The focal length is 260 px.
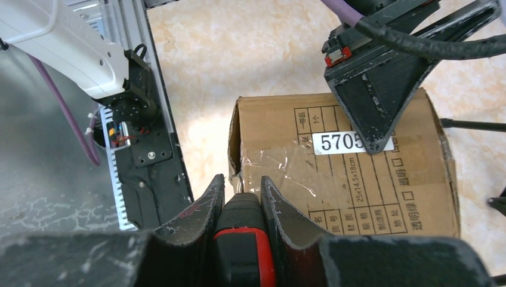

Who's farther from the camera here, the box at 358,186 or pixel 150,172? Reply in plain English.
Pixel 150,172 sits farther back.
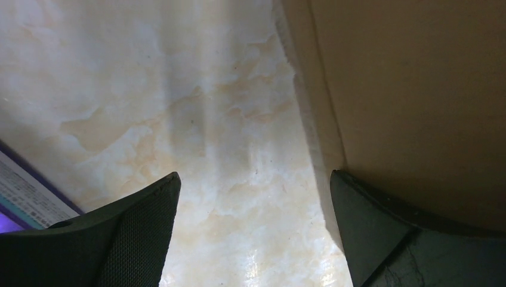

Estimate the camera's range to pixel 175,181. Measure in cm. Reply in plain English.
Estimated at 13.6 cm.
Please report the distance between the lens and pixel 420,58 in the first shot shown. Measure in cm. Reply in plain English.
I'd say 16.9 cm.
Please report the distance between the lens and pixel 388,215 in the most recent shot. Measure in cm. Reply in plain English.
Estimated at 8.6 cm.
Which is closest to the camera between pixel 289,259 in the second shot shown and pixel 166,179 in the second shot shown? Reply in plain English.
Looks like pixel 166,179 in the second shot shown.
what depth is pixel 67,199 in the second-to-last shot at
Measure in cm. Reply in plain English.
45.2 cm, roughly.
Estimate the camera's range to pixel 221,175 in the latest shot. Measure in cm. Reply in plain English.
It's roughly 23.1 cm from the lens.
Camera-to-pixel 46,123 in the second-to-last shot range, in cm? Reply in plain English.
Roughly 49.5 cm.
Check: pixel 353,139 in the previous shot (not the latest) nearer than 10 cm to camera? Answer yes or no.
No
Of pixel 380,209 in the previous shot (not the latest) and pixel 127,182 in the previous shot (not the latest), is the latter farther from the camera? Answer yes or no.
Yes
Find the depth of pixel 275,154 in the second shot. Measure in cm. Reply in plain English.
Its depth is about 24.9 cm.
